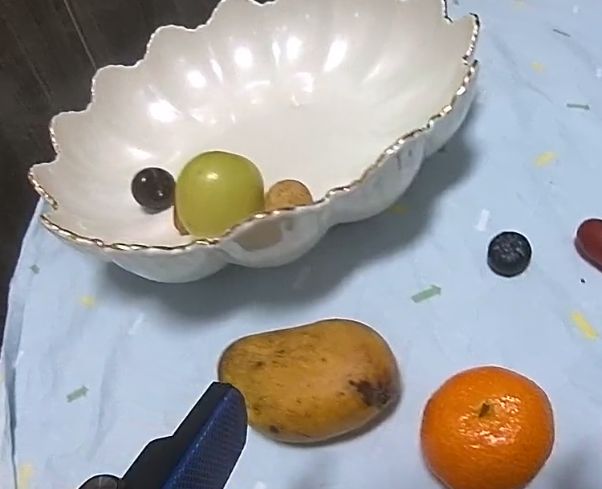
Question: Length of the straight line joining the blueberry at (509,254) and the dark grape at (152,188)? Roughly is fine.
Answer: 209 mm

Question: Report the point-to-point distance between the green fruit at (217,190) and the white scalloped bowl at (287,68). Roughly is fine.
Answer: 175 mm

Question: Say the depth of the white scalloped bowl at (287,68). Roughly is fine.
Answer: 374 mm

